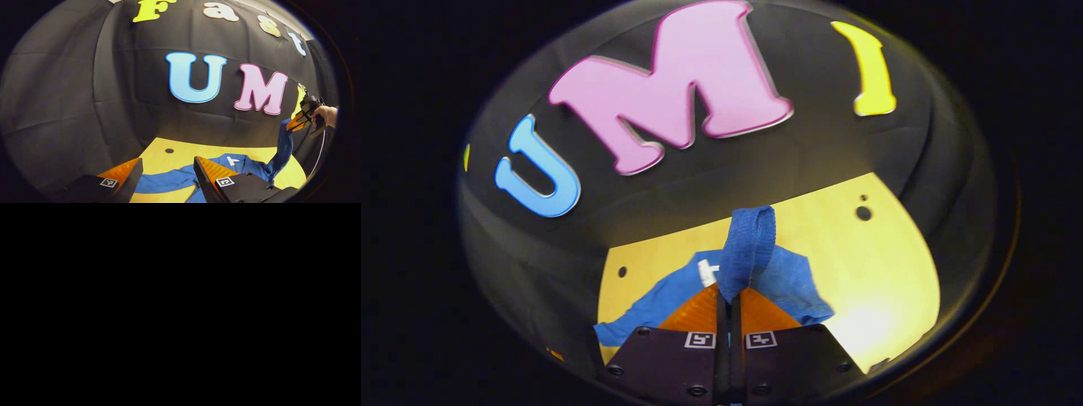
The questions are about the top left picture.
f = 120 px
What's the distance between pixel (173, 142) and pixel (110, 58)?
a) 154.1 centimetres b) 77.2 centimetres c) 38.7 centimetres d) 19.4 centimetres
b) 77.2 centimetres
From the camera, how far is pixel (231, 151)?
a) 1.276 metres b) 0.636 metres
b) 0.636 metres
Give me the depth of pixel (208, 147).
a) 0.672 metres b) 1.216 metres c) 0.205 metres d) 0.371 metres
a) 0.672 metres
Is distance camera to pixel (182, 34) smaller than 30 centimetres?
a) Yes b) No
b) No
